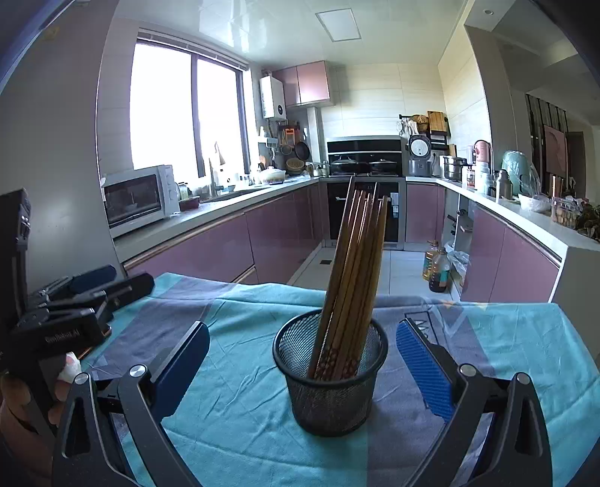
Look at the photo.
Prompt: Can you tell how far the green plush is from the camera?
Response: The camera can't see the green plush from here.

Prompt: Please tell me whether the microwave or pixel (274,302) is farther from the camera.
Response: The microwave, it's more distant.

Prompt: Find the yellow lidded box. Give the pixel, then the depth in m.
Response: I don't see any yellow lidded box in this image.

